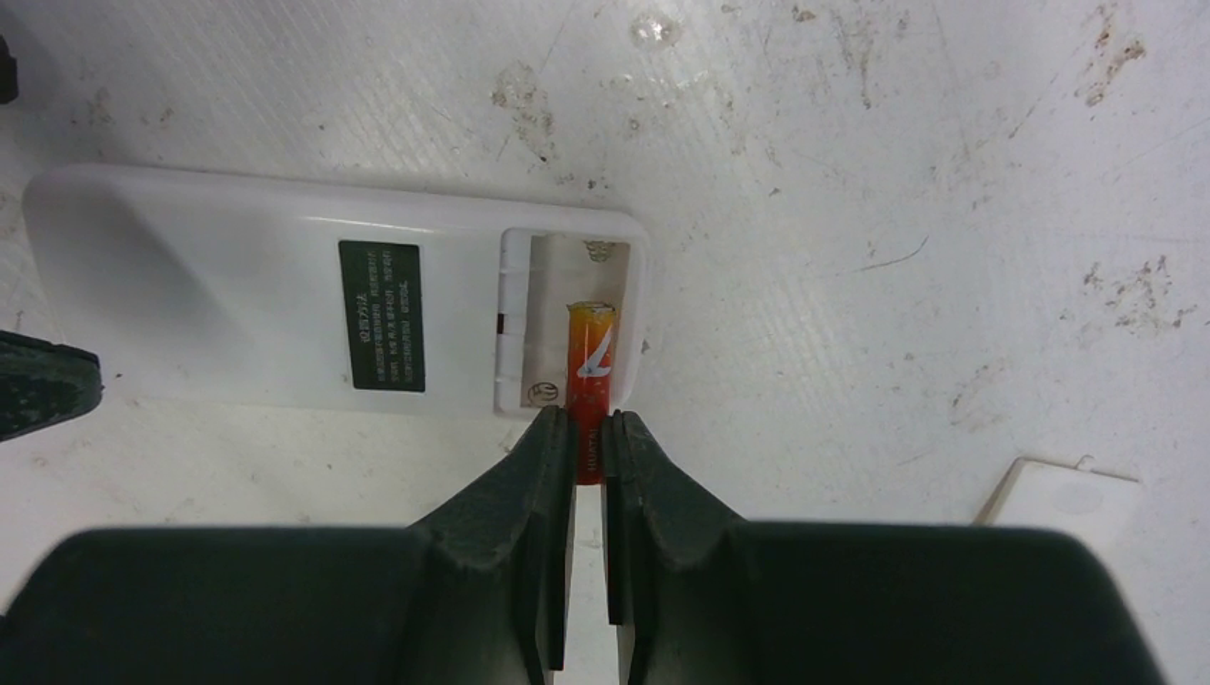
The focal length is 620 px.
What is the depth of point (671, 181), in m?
0.148
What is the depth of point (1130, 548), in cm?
21.6
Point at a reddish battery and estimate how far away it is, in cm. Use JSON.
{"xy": [594, 314], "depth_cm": 13.7}
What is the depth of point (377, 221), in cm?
13.0
